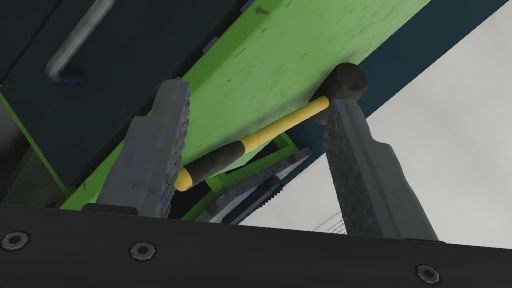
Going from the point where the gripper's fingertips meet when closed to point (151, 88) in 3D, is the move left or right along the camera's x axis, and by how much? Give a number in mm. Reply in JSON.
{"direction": "left", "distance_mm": 90}

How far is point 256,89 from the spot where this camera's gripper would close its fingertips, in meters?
0.280

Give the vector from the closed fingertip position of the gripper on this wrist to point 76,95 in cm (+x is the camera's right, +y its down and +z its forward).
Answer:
(-16.7, -3.2, 22.2)

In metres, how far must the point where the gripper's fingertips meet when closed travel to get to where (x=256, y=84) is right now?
0.266

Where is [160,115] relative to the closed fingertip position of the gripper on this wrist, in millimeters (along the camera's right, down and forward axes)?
(-31, 4, -33)

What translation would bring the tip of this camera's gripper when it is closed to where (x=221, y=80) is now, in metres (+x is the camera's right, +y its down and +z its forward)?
(-0.030, -0.041, 0.186)

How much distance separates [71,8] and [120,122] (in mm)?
114

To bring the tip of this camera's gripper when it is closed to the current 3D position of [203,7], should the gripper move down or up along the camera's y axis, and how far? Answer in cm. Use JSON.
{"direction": "up", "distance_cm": 9.5}

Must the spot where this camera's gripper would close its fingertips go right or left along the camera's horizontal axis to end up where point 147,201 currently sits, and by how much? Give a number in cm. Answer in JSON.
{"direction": "left", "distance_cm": 2.7}

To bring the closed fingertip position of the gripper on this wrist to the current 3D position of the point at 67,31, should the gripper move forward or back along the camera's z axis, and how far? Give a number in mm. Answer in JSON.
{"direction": "forward", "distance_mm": 218}

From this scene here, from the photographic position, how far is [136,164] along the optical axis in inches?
4.31

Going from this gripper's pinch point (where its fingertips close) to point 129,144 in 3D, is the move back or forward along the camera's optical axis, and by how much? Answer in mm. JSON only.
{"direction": "back", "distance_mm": 47}

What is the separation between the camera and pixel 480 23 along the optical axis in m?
1.354

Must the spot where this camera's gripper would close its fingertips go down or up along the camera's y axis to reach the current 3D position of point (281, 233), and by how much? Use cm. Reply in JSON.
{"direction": "down", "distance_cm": 2.9}

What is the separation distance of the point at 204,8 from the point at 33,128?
0.215 metres

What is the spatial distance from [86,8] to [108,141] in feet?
0.392

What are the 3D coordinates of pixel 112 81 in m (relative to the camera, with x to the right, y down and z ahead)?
(-0.126, -0.055, 0.369)

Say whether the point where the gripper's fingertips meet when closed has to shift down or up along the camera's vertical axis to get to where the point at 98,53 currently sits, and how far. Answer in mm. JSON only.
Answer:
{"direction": "up", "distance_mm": 68}

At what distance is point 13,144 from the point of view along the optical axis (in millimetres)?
1819

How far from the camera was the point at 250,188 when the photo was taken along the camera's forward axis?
1237 mm
